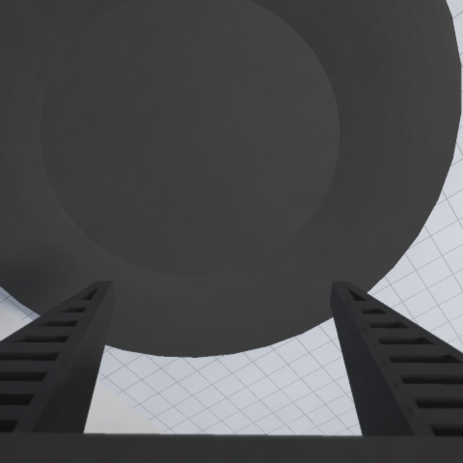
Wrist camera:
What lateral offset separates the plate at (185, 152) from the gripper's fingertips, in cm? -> 1.9 cm to the left
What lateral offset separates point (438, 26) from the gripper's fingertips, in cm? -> 9.4 cm to the right
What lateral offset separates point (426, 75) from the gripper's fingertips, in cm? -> 9.4 cm to the right
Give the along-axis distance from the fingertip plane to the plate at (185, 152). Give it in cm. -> Approx. 10.9 cm
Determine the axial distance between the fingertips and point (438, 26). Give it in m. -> Approx. 0.104 m
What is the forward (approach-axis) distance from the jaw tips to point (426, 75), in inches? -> Approx. 4.2 in
